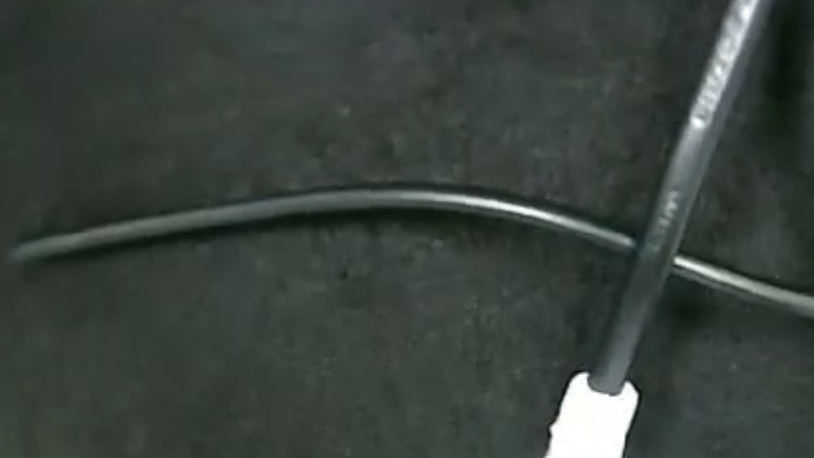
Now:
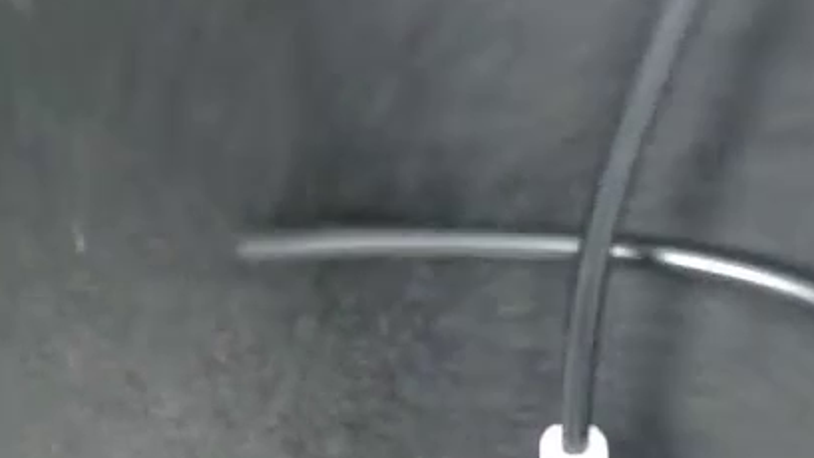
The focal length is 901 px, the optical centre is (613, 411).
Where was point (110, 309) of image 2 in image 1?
out of view
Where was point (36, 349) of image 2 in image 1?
out of view
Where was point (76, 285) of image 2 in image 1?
out of view
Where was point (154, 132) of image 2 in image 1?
out of view
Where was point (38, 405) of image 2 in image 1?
out of view
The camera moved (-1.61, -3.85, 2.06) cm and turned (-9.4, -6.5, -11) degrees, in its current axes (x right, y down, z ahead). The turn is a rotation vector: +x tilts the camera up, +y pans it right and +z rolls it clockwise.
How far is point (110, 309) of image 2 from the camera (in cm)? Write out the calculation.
Match in image 1: out of view, so can't triangulate
Depth ≈ 12.7 cm
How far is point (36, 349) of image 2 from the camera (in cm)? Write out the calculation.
Match in image 1: out of view, so can't triangulate
Depth ≈ 13.3 cm
